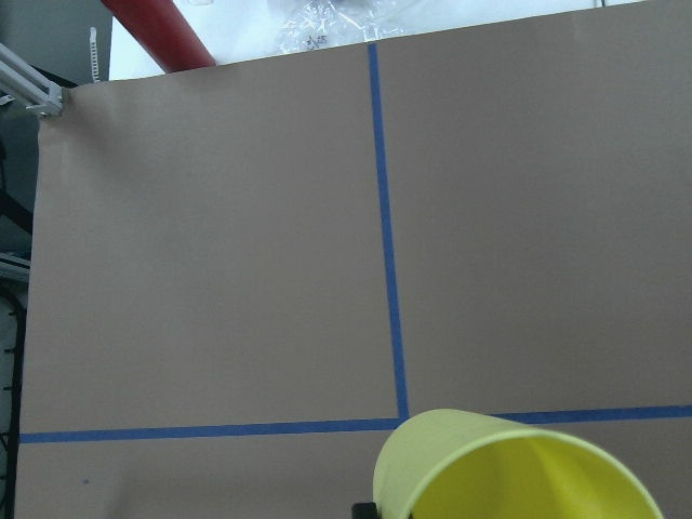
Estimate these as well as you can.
I'd like the distance from the camera to the surface at 36,305.

54.6 centimeters

How far are the surface at 148,474 and the surface at 243,481 from each other?

9.7 centimeters

How much more distant than the surface at 593,487 is the surface at 119,177?

36.3 centimeters

In terms of distance to the camera, which is greater: the surface at 243,481 or the surface at 223,141?

the surface at 223,141

What's the length of the vector from the surface at 36,305 to the surface at 593,487?

55.9 centimeters

depth of the surface at 369,404

46.5 centimeters

